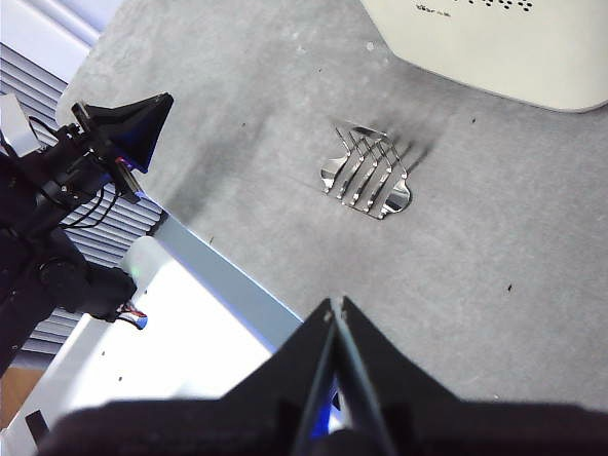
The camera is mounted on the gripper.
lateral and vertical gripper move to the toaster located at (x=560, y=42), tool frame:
15.0 centimeters right / 7.0 centimeters up
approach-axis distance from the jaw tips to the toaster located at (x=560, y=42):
23.1 centimeters
